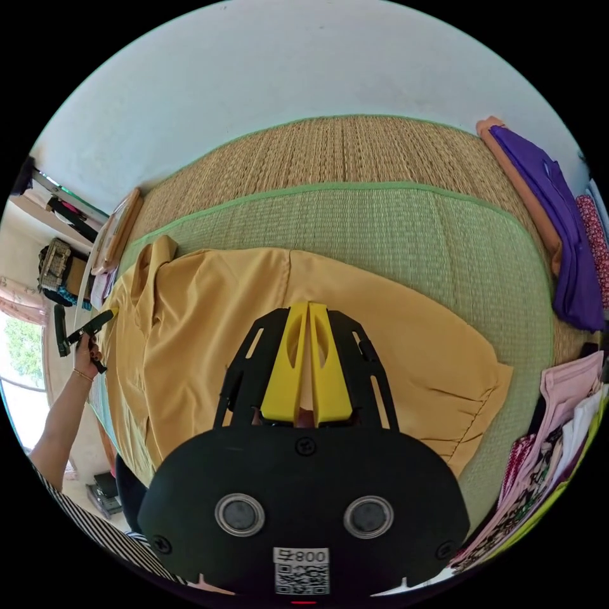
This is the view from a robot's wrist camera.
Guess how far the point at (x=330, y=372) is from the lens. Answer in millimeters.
Roughly 75 millimeters
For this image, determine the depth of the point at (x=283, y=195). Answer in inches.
Roughly 8.2 inches
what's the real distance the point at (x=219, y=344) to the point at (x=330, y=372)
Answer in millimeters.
Roughly 154 millimeters
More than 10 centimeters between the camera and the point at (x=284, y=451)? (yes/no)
No
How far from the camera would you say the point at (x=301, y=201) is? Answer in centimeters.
Roughly 20.0 centimeters
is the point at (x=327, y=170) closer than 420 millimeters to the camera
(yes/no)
Yes
